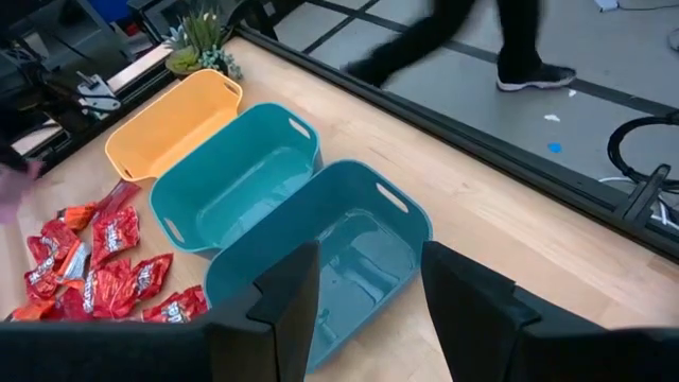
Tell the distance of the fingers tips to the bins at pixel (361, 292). approx 267mm
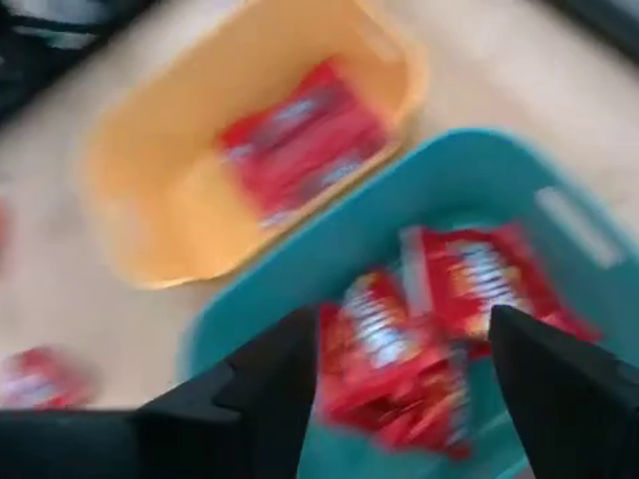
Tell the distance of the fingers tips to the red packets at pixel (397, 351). approx 110mm
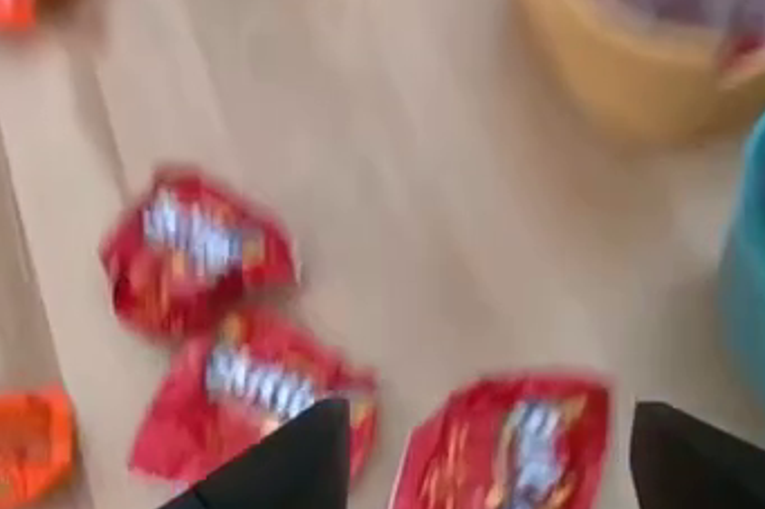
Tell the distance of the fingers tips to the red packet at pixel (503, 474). approx 126mm
